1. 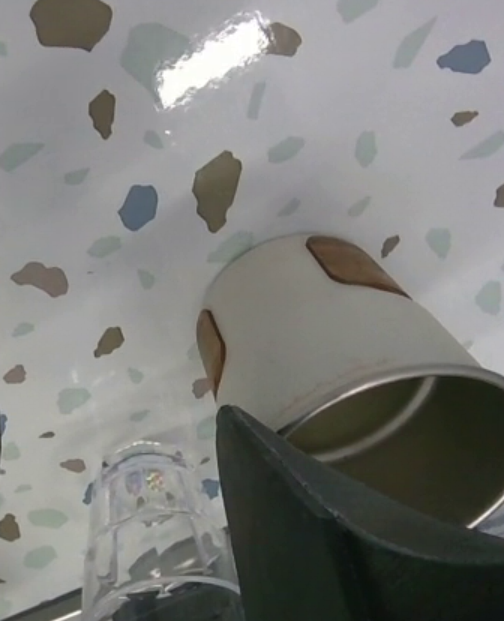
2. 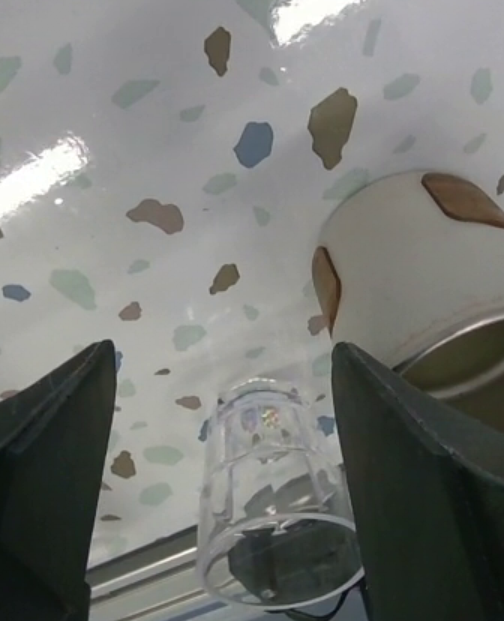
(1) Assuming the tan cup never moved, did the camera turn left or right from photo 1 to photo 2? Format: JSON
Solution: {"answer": "left"}
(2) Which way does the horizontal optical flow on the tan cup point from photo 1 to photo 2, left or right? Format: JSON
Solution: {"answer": "right"}
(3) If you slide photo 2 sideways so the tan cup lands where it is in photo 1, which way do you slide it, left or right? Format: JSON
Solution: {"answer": "left"}
